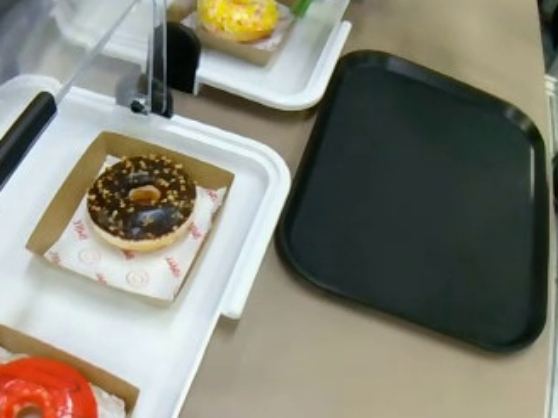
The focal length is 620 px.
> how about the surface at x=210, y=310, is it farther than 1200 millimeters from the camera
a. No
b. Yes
a. No
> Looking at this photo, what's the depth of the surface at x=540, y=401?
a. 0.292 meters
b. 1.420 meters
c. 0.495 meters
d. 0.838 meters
c. 0.495 meters
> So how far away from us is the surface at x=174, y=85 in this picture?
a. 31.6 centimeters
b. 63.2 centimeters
b. 63.2 centimeters
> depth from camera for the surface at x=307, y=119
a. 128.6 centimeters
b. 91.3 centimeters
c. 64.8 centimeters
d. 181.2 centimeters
c. 64.8 centimeters
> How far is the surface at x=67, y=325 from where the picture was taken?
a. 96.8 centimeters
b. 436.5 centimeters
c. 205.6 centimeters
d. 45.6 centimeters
d. 45.6 centimeters
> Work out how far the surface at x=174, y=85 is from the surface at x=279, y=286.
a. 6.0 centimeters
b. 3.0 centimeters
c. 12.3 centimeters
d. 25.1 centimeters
d. 25.1 centimeters
